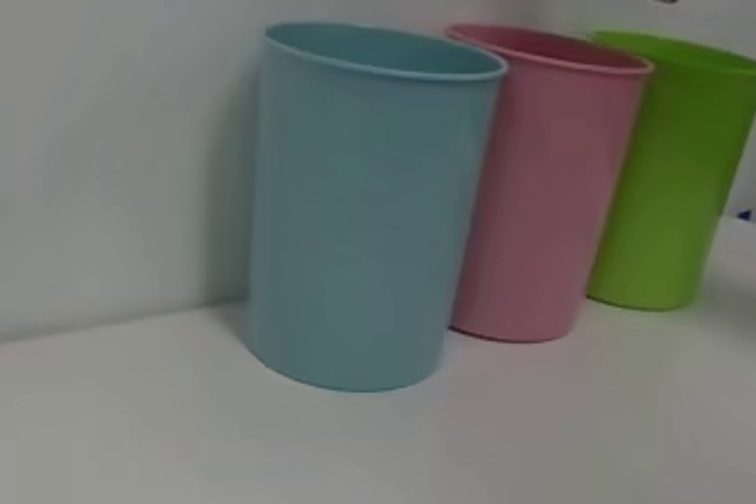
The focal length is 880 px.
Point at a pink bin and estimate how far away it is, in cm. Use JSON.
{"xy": [558, 134], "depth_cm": 57.5}
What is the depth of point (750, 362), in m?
0.671
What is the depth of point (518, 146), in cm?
58.0
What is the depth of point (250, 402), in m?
0.536
